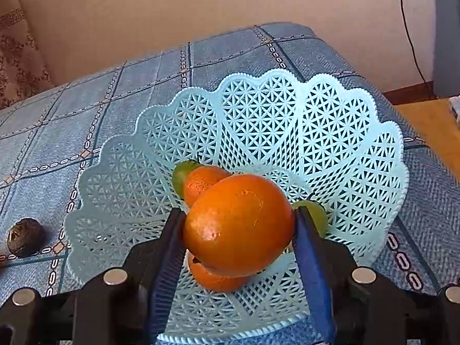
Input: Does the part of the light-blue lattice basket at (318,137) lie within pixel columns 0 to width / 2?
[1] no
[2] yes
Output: 1
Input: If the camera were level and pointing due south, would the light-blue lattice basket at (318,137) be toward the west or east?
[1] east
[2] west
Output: 2
